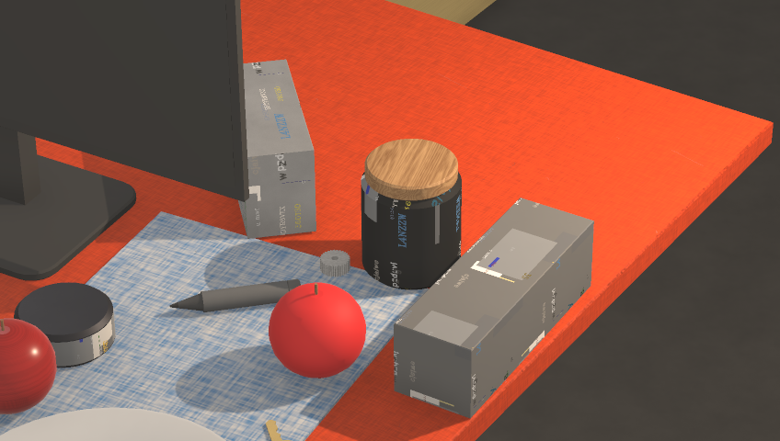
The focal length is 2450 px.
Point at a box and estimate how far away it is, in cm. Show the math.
Position in the image: (492, 307)
Opposite edges: (450, 267), (536, 344)
Span in the image = √((536 - 450)² + (344 - 267)²) = 115 px
Real span ≈ 10.2 cm
Distance from the camera = focal length · real span / span in the image = 2450 · 10.2 / 115 = 217.3 cm
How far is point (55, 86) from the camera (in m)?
2.173
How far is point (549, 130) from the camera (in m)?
2.411
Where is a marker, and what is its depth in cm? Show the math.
Position in the image: (237, 297)
Opposite edges: (170, 306), (289, 290)
Span in the image = √((289 - 170)² + (306 - 290)²) = 120 px
Real span ≈ 10.5 cm
Distance from the camera = focal length · real span / span in the image = 2450 · 10.5 / 120 = 214.4 cm
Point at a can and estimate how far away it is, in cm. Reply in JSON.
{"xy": [71, 321], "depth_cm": 208.9}
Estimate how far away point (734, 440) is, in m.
3.036
